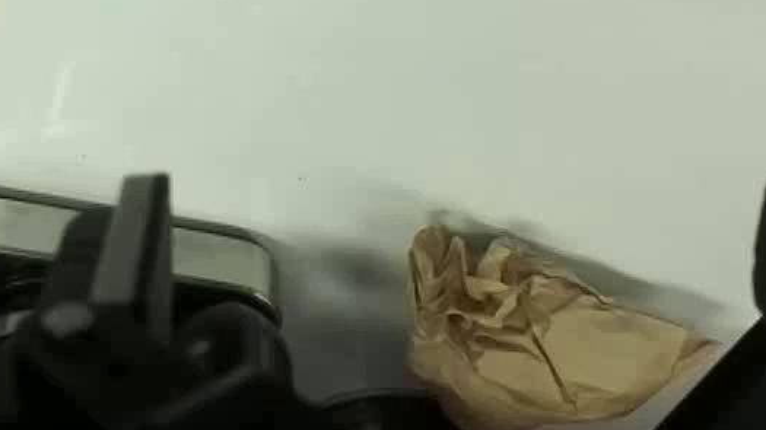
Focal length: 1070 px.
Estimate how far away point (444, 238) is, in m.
0.568
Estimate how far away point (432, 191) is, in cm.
57.6
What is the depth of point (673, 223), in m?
0.584
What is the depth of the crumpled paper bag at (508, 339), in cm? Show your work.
Real size ≈ 13.6 cm
Edge pixels: (408, 285), (638, 409)
Size in pixels = √((638 − 408)² + (409 − 285)²) = 261 px
Distance = focal length × real size ÷ size in pixels = 1070 × 13.6 ÷ 261 = 55.8 cm
